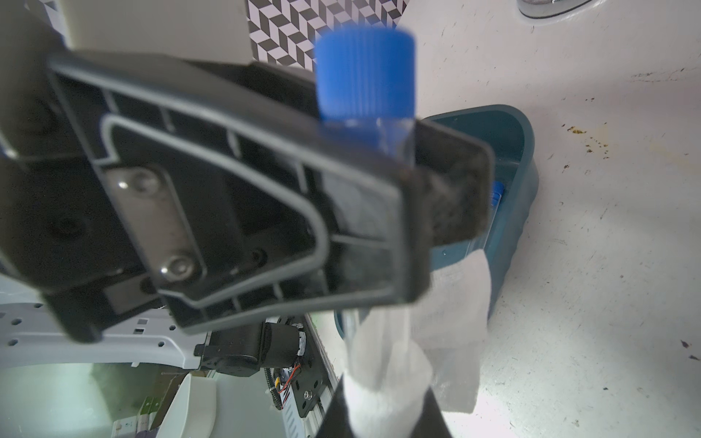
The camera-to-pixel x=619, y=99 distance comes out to 20.5 centimetres.
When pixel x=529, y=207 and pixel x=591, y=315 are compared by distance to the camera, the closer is pixel x=591, y=315.
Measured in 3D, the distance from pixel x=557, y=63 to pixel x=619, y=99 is 8.0 centimetres.
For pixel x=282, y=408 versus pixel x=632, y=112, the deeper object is pixel x=282, y=408.
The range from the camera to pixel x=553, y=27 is 27.4 centimetres.
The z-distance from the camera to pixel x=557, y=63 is 25.6 centimetres.
